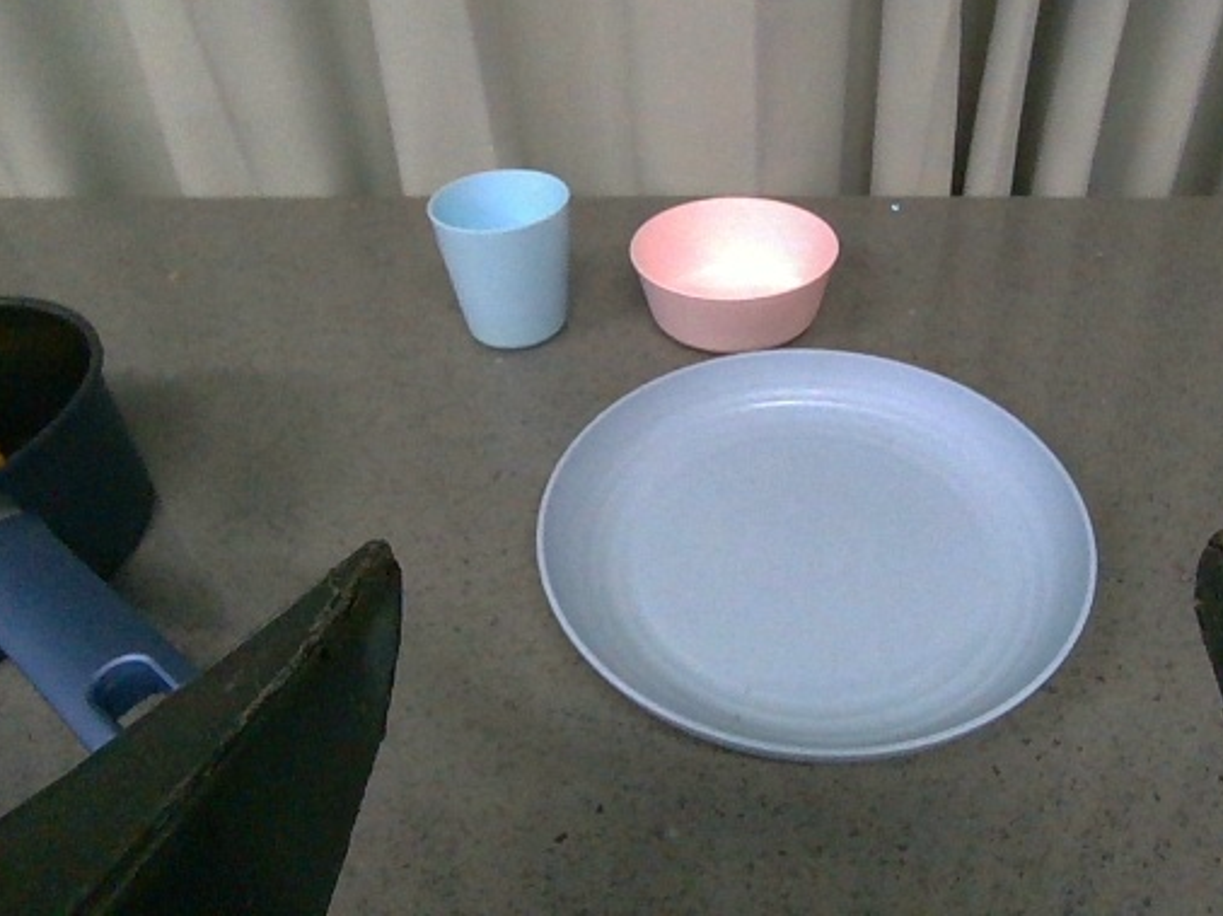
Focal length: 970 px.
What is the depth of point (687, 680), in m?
0.358
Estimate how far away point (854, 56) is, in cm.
69.6
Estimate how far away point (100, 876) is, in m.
0.059
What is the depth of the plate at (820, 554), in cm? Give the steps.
True size ≈ 21.8 cm
Edge pixels: (540, 555), (1093, 555)
Apparent size = 1093 - 540 = 553 px
Distance = focal length × true size / apparent size = 970 × 21.8 / 553 = 38.2 cm
